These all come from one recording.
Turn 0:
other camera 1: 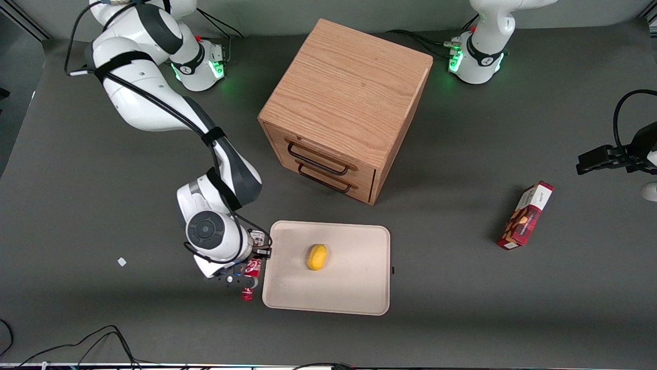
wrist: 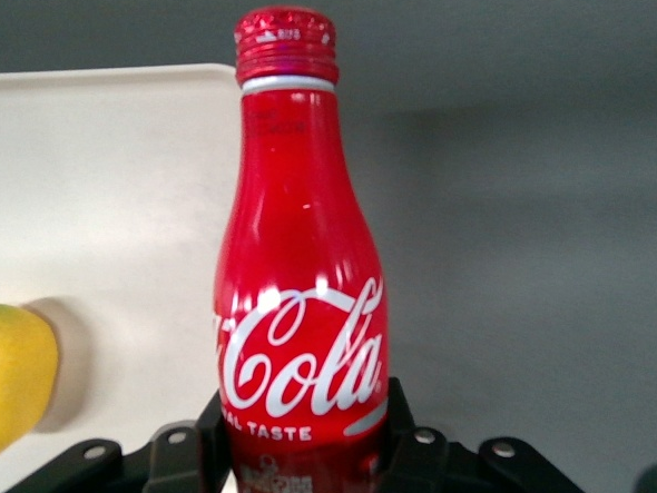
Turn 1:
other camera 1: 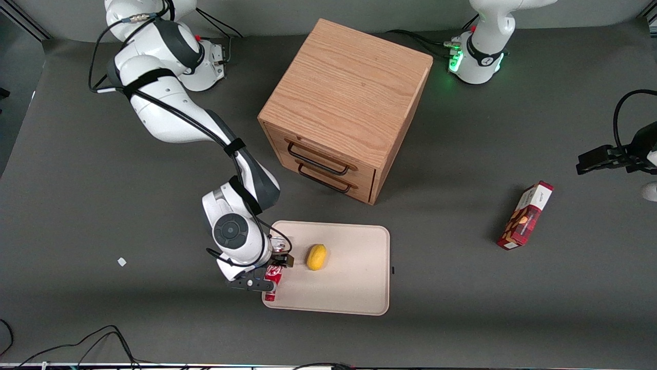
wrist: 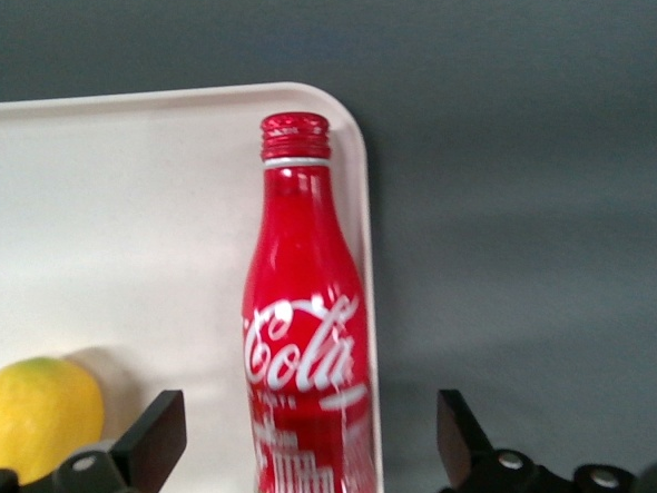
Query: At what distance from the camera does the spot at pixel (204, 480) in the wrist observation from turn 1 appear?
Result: 0.217 m
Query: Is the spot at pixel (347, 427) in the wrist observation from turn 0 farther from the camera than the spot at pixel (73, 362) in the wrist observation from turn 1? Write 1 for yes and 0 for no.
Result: 0
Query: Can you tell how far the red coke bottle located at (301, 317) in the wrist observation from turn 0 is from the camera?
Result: 0.100 m
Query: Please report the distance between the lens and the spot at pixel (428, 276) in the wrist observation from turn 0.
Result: 0.243 m
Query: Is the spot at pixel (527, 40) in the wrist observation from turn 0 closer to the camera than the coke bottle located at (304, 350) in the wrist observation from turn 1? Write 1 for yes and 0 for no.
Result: 0
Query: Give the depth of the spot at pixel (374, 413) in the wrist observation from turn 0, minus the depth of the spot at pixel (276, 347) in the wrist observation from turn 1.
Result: -0.047 m
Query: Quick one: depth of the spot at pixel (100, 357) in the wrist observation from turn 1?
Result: 0.215 m
